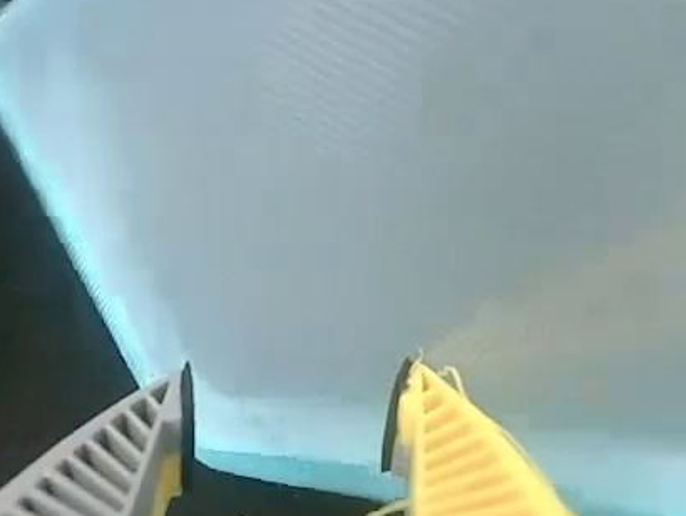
In this image, the depth of the surface at (258, 103) is roughly 19.3 cm.
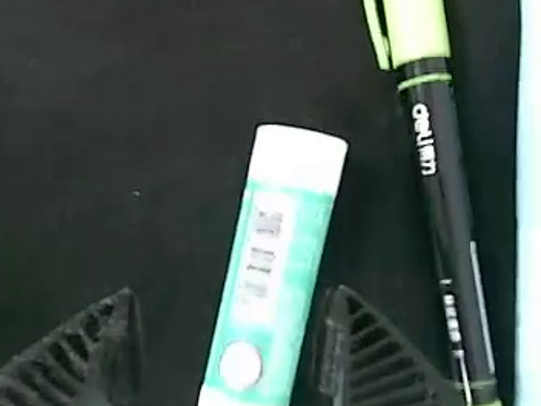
In this image, the depth of the surface at (220, 14) is roughly 17.0 cm.
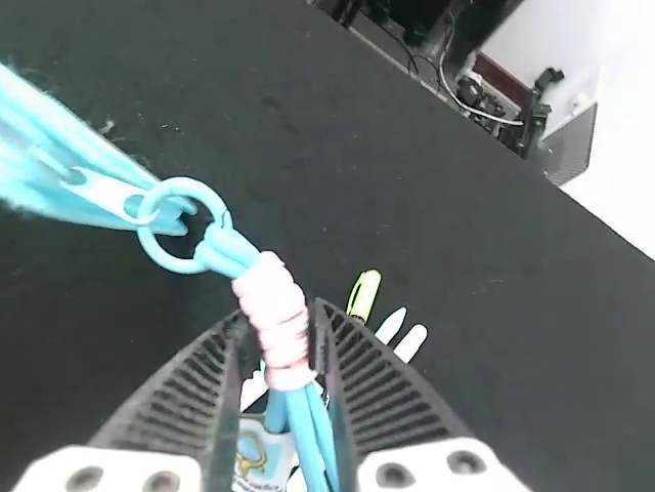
In this image, the depth of the surface at (481, 332) is roughly 34.7 cm.
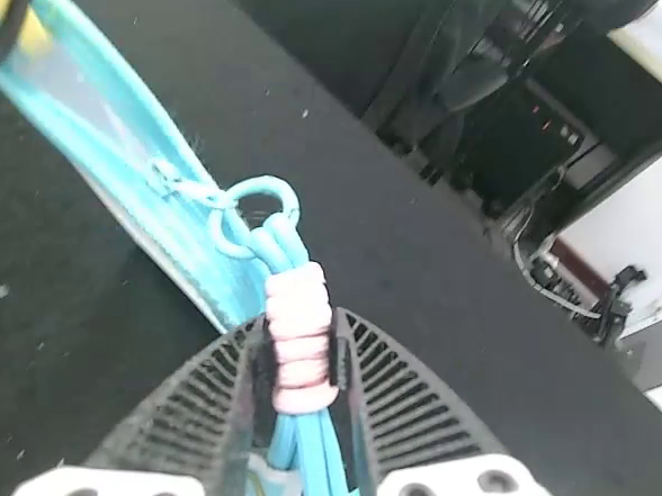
In this image, the depth of the surface at (596, 242) is roughly 161.0 cm.
